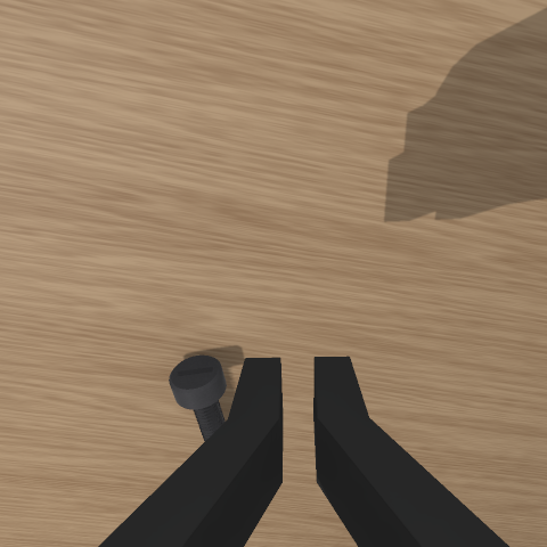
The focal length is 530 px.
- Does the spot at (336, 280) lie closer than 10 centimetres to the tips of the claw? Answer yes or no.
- Yes.
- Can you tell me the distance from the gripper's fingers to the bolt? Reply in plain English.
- My estimate: 7.4 centimetres.
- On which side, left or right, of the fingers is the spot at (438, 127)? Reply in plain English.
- Pretty sure it's right.
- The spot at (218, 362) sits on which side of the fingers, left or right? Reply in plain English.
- Left for the spot at (218, 362).
